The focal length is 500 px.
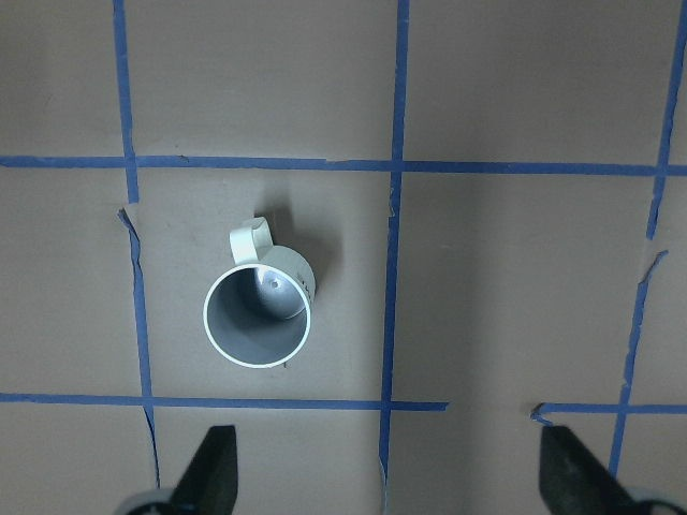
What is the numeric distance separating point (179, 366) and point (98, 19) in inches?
12.53

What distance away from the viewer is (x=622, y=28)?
416 millimetres

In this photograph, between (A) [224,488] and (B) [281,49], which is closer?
(A) [224,488]

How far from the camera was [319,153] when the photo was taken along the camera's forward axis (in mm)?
440

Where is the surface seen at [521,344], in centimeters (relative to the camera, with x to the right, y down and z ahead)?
(16.8, 8.6, 48.3)

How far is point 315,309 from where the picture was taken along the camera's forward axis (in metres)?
0.475

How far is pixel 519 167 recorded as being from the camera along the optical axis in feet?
1.455

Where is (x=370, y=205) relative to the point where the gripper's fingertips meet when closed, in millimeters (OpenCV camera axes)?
(9, -105, 291)

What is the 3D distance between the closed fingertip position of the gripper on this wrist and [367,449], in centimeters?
37.6

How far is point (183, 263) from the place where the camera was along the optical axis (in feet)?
1.522

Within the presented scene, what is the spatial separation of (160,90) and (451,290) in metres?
0.316

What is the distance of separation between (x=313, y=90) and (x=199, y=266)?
0.192 m

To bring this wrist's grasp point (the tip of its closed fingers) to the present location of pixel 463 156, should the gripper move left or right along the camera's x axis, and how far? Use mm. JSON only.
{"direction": "right", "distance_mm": 90}

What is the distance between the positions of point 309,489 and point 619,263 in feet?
1.258

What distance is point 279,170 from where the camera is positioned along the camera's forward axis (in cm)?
44.4

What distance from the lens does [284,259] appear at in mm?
427

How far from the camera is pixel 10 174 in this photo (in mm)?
444

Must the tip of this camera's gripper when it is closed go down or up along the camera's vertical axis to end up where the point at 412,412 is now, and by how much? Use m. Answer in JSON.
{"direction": "down", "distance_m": 0.099}

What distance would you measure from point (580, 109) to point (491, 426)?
0.314 m

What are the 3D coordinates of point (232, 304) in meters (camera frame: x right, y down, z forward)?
(-0.101, 0.042, 0.434)

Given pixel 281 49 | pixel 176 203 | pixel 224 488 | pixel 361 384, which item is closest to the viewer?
pixel 224 488

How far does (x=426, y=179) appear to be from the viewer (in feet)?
1.463

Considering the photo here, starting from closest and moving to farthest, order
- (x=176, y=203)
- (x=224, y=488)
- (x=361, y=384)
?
(x=224, y=488), (x=176, y=203), (x=361, y=384)

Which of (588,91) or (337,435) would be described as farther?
(337,435)

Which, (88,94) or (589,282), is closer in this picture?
(88,94)

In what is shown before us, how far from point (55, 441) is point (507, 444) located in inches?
18.24

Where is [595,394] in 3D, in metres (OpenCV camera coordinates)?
(0.247, 0.138, 0.496)
